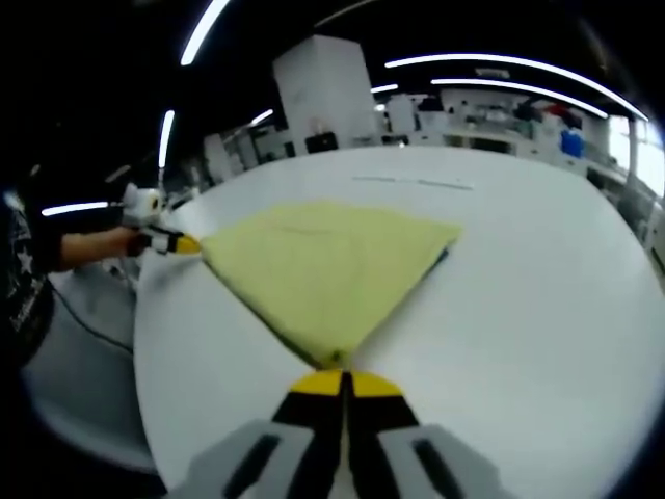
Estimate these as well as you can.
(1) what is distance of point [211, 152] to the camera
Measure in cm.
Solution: 427.5 cm
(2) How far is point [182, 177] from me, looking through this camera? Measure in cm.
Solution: 398.6 cm
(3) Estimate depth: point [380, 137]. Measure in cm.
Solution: 247.1 cm
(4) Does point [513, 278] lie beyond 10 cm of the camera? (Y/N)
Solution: Y
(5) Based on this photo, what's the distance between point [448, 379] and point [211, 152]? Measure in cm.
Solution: 620.2 cm
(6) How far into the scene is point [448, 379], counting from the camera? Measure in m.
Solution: 0.109 m
